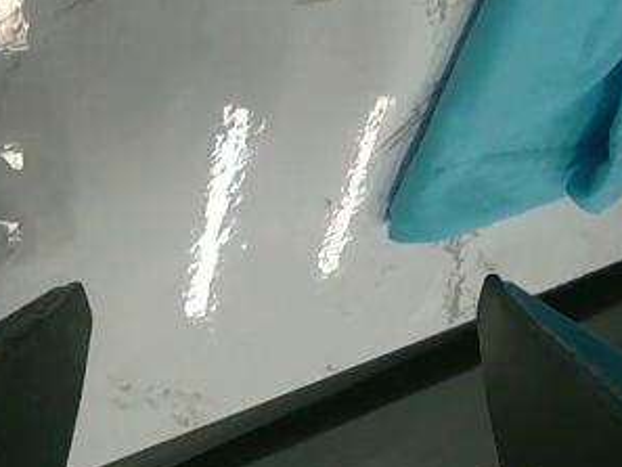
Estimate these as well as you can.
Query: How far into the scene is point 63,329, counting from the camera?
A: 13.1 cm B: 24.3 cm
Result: A
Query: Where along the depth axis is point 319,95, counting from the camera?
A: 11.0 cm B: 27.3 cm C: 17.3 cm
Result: C
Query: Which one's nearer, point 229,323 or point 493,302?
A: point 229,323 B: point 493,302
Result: B
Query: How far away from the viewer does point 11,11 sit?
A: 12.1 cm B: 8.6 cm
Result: A
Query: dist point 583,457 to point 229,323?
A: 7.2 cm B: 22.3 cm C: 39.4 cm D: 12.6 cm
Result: D
